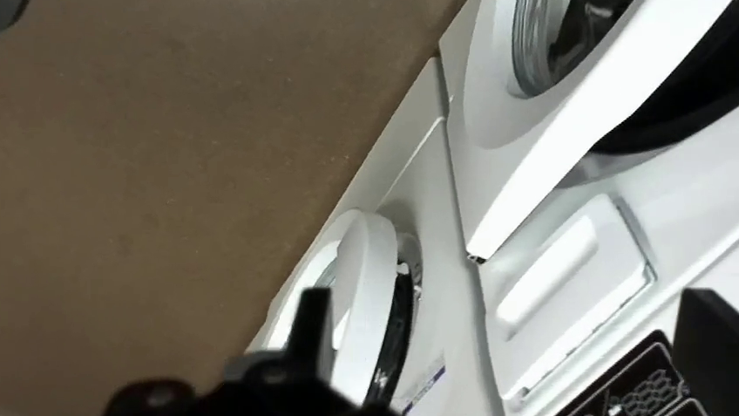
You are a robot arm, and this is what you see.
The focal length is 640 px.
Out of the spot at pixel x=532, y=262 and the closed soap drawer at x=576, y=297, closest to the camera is the closed soap drawer at x=576, y=297.
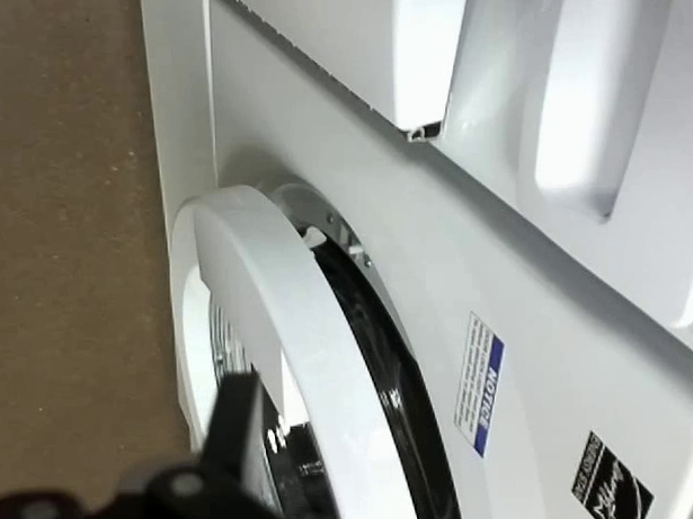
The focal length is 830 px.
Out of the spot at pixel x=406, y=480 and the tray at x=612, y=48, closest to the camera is the tray at x=612, y=48.
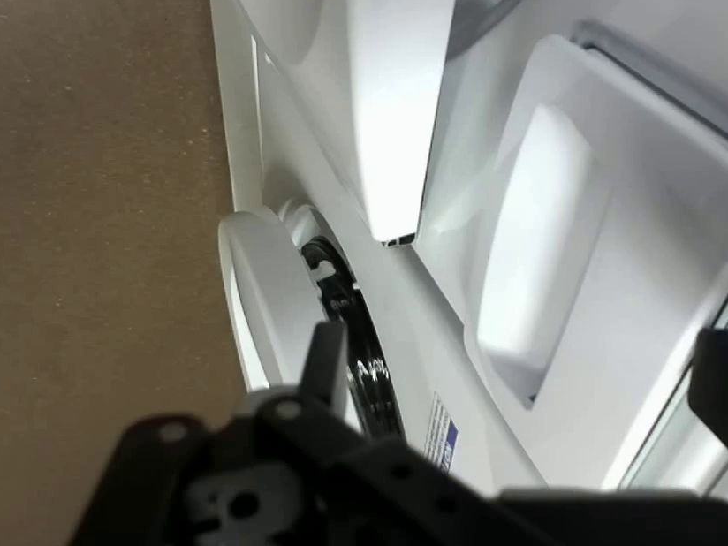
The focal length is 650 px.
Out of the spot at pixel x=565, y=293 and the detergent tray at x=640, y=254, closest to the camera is the detergent tray at x=640, y=254.
